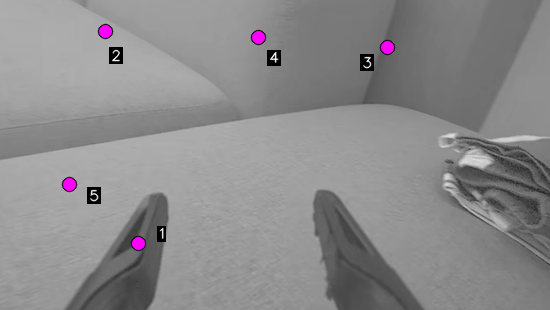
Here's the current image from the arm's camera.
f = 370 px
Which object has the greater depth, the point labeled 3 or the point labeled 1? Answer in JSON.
{"answer": "point labeled 3"}
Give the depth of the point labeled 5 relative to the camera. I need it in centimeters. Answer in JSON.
{"answer_cm": 27.0}
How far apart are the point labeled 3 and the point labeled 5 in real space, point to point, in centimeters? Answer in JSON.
{"answer_cm": 71.9}
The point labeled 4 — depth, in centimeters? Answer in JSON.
{"answer_cm": 65.8}
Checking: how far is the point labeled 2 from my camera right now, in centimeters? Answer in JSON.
{"answer_cm": 80.9}
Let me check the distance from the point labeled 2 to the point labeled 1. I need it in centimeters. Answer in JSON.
{"answer_cm": 86.0}
